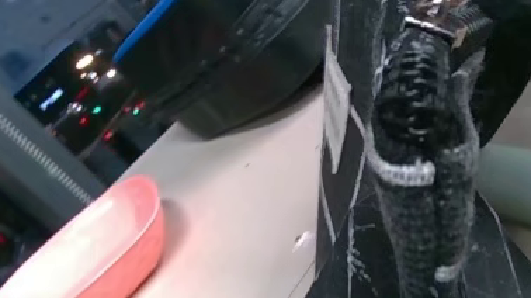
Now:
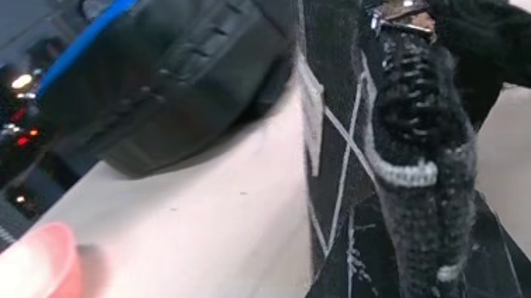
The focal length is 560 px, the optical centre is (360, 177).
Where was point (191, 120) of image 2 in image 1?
[264, 79]
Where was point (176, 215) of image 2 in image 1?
[251, 170]
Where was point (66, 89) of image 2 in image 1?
[147, 51]
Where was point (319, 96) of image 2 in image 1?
moved
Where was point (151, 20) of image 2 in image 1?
out of view
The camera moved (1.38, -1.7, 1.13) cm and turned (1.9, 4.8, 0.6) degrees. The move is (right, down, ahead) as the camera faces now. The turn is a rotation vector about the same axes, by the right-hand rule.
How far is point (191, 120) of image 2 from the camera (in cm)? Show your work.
Same point in image 1: (264, 79)
Lens distortion: small
Corrected for the turn = (264, 79) rotated by (-1.9, -4.8, -0.6) degrees = (215, 98)
Shift in x = 215 − 191 = 24 px
Pixels from centre = 215 − 360 = -145 px
Depth = (focal length × move right − pixels from centre × move ahead) / shift = (560 × 1.38 − (-145) × 1.13) / 24 = (772.8 − (-163.85)) / 24 = 936.65 / 24 = 39.0 cm
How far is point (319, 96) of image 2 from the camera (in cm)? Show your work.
Same point in image 1: it moved, so can't triangulate
Depth by eye ≈ 13.4 cm
